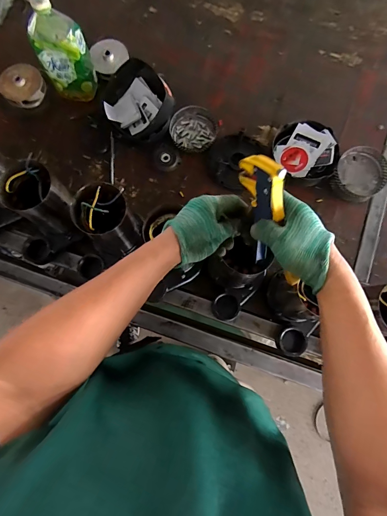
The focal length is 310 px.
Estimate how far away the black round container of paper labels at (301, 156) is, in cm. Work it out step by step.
Edges: (271, 153), (339, 153)
Actual size ≈ 14.7 cm
Apparent size = 339 - 271 = 68 px
Distance = focal length · actual size / apparent size = 310 · 14.7 / 68 = 67.0 cm
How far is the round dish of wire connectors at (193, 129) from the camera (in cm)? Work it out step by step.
Edges: (168, 129), (218, 129)
Actual size ≈ 11.4 cm
Apparent size = 218 - 168 = 50 px
Distance = focal length · actual size / apparent size = 310 · 11.4 / 50 = 70.7 cm
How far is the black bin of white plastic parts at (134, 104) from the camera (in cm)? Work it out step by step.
Edges: (112, 76), (166, 131)
Actual size ≈ 16.8 cm
Apparent size = √((166 - 112)² + (131 - 76)²) = 77 px
Distance = focal length · actual size / apparent size = 310 · 16.8 / 77 = 67.6 cm
